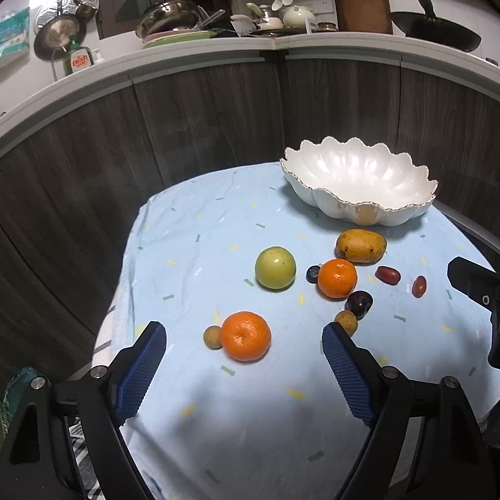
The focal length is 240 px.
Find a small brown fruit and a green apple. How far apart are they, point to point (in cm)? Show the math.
Small brown fruit: pixel (212, 337), depth ≈ 22.5 cm
Green apple: pixel (275, 267), depth ≈ 25.5 cm
Offset across the image ≈ 9.4 cm
Depth offset = 25.5 - 22.5 = 3.0 cm
Distance = sqrt(offset across the image^2 + depth offset^2) = sqrt(9.4^2 + 3.0^2) = 9.9 cm
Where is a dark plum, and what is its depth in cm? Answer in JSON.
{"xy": [359, 301], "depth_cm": 22.3}
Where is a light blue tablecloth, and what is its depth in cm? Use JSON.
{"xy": [208, 231], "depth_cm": 37.0}
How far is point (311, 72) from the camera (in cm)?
48.2
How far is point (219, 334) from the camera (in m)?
0.21
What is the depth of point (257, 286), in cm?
28.2
